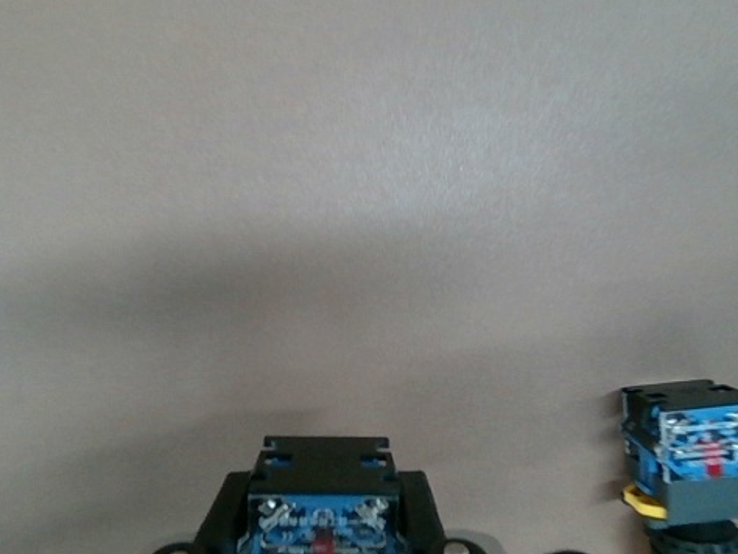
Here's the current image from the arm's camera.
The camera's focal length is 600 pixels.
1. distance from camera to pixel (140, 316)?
20.4 centimeters
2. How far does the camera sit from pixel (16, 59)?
19.4 centimeters
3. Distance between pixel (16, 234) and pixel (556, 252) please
18.2 centimeters
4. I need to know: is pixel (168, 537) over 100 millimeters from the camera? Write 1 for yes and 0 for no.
1
